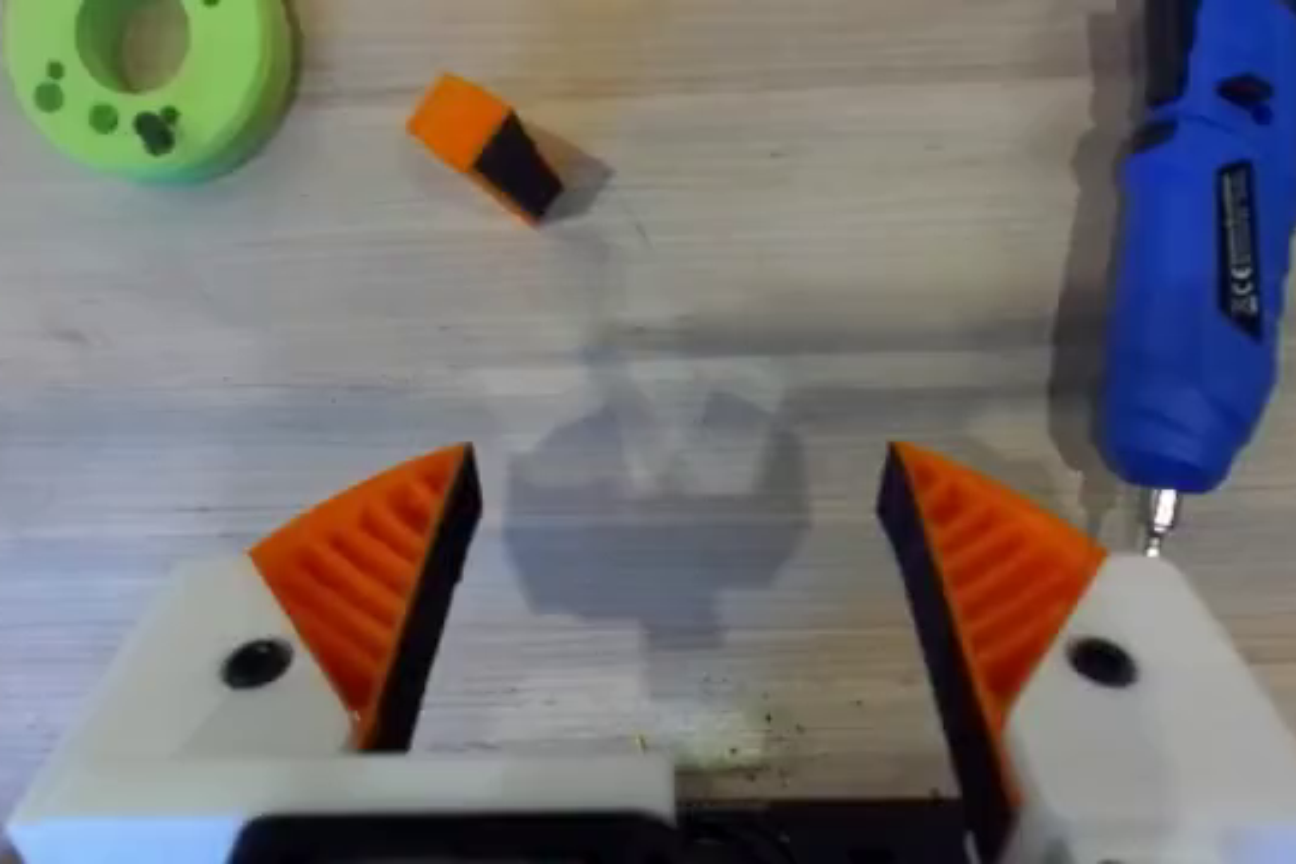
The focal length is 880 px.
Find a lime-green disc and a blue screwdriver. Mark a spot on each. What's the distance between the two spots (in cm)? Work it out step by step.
Lime-green disc: pixel (171, 133), depth ~ 28.2 cm
Blue screwdriver: pixel (1218, 183), depth ~ 25.1 cm
Gap across the image ~ 31.8 cm
Depth gap = 28.2 - 25.1 = 3.1 cm
Straight-line distance = sqrt(gap across the image**2 + depth gap**2) = sqrt(31.8**2 + 3.1**2) = 32.0 cm
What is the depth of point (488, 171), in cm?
22.1
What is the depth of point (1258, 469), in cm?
29.6
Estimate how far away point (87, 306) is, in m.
0.307
